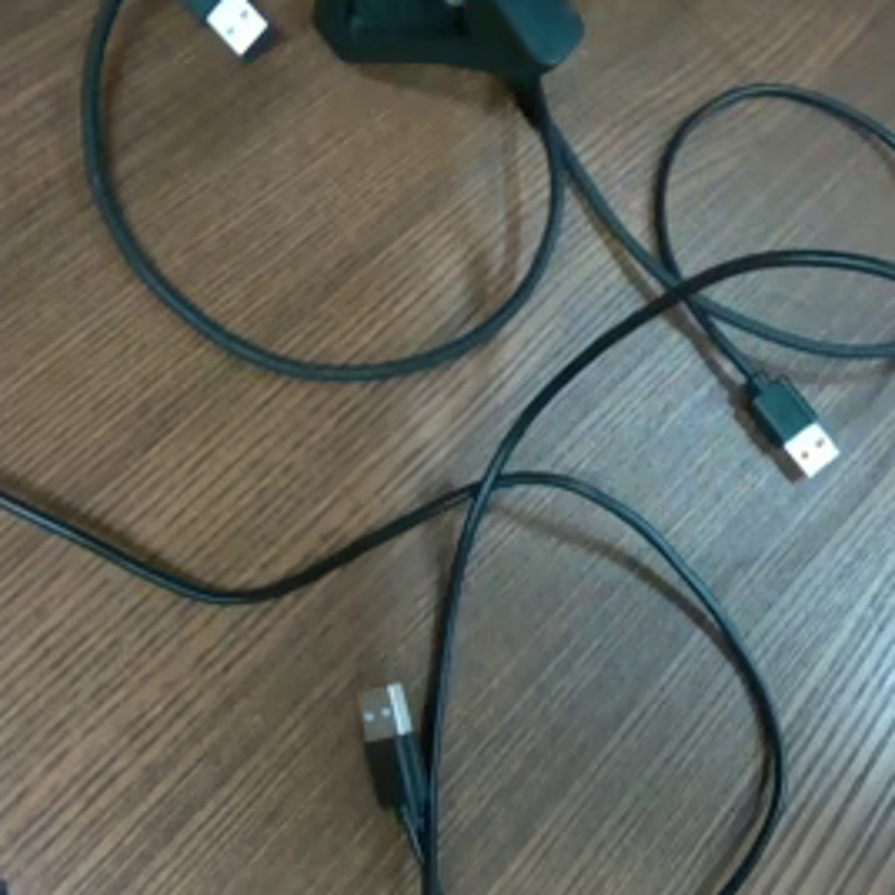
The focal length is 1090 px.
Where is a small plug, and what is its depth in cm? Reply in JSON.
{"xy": [786, 412], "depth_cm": 32.4}
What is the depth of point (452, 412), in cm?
29.2
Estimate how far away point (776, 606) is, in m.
0.313
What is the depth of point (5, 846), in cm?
23.1
